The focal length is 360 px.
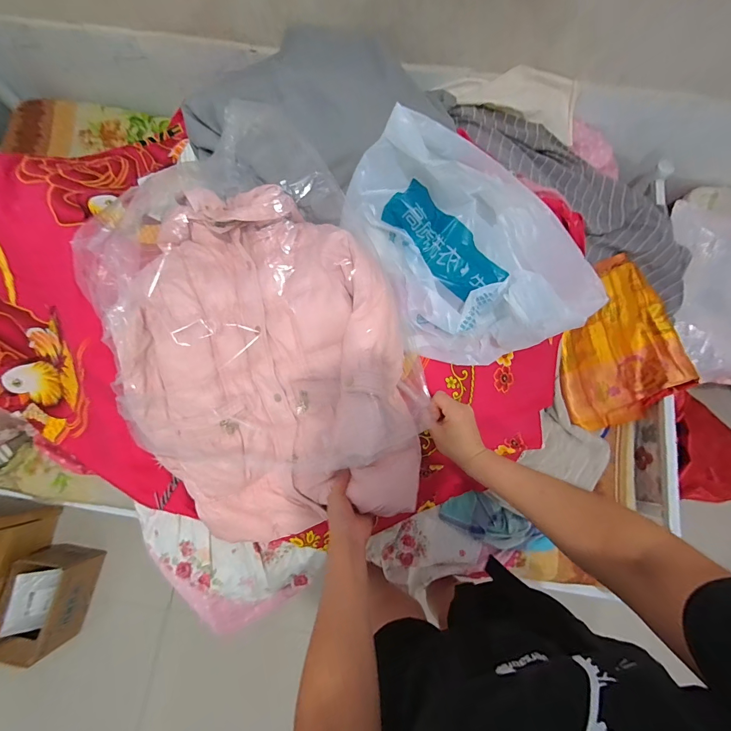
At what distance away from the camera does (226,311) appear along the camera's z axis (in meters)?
0.65

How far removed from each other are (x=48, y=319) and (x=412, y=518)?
3.075 ft

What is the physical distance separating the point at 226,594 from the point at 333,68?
1.18 metres

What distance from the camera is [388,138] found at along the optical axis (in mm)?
590

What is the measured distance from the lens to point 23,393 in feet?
2.57

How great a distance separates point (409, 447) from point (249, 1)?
1180 millimetres

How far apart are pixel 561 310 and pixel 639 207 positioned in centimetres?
73.7

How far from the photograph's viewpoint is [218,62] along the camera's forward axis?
1.06 m

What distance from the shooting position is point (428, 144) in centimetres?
65.9

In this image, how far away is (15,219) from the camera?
0.65m

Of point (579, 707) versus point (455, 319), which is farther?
point (455, 319)

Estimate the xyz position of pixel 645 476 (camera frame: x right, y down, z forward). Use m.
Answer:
(0.759, 0.300, 0.967)

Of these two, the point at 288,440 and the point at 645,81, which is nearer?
the point at 288,440

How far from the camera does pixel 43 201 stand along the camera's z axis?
0.65m

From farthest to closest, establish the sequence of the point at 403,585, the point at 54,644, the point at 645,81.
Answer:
the point at 54,644 → the point at 645,81 → the point at 403,585

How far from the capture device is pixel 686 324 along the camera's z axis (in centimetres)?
121.1

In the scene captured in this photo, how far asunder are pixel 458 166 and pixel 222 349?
499mm

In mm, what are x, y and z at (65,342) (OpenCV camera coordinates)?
(-604, -46, 721)

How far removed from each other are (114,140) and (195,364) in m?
1.13

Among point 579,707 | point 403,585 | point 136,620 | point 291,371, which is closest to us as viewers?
point 579,707

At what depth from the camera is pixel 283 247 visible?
0.60 m

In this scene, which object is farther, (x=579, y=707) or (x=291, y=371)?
(x=291, y=371)

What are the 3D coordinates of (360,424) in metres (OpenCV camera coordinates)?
(-0.008, 0.085, 0.518)
